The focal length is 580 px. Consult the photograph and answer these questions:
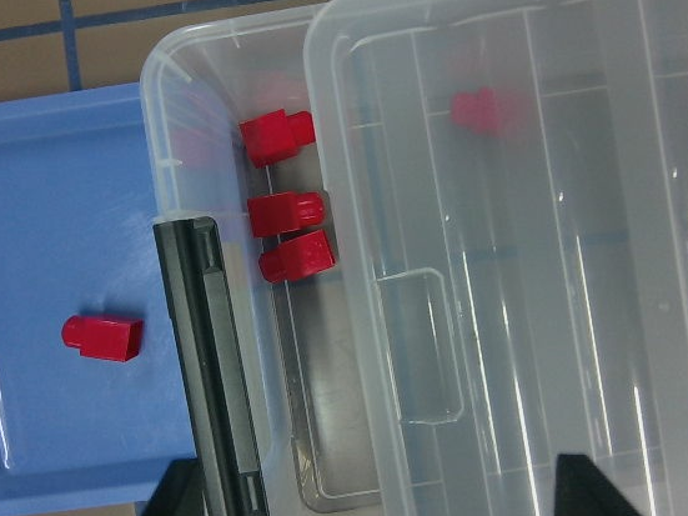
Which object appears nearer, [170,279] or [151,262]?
[170,279]

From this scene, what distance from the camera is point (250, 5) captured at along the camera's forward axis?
1.572 feet

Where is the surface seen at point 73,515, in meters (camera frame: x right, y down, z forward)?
(-0.233, 0.221, 0.490)

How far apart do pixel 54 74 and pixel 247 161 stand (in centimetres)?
18.2

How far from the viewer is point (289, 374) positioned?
484 mm

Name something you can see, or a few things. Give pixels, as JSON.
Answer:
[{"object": "lid", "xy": [485, 109]}]

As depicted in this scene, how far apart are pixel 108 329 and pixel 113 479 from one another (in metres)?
0.128

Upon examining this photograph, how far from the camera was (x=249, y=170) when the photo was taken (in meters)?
0.468

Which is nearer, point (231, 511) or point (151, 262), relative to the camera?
point (231, 511)

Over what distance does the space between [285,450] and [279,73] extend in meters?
0.292

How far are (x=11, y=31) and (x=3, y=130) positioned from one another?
8.7cm

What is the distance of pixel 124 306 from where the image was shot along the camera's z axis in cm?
48.4

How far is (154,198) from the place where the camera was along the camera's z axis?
1.577 ft

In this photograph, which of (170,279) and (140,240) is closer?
(170,279)

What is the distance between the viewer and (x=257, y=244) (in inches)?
17.90

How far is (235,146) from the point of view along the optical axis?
17.73 inches

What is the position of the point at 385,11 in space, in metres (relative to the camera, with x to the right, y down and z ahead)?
(0.022, -0.132, 0.311)

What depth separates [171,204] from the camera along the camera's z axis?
1.032 ft
